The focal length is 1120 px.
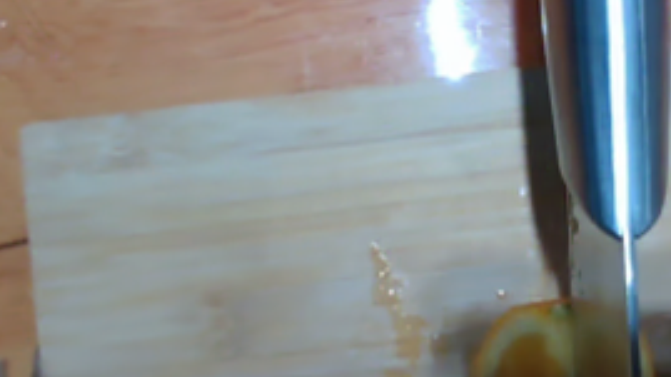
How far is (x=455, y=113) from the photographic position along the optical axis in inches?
12.59

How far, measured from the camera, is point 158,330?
1.083ft

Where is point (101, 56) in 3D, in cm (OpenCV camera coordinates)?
(-7.1, -4.0, 34.8)

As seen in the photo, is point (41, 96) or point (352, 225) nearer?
point (352, 225)

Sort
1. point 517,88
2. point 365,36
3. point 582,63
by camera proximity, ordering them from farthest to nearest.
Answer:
1. point 365,36
2. point 517,88
3. point 582,63

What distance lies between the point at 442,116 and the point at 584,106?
0.401 ft

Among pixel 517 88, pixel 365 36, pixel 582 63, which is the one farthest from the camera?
pixel 365 36

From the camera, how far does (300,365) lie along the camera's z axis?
12.78 inches

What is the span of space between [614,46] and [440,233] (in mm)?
131

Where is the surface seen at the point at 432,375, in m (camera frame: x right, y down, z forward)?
(0.028, 0.053, 0.320)

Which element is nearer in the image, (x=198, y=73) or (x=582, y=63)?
(x=582, y=63)

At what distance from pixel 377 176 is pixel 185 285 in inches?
2.50

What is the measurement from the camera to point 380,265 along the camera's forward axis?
322 mm

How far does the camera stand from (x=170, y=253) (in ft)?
1.08

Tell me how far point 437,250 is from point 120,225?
0.09 m

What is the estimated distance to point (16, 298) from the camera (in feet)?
1.15

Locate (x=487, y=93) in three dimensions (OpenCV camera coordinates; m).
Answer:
(0.043, -0.027, 0.319)

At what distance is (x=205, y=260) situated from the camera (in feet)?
1.08

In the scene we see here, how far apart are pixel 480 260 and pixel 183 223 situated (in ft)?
0.28

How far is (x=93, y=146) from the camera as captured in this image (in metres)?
0.33

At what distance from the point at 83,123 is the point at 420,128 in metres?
0.10

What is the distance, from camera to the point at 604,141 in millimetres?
197

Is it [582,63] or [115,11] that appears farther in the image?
[115,11]
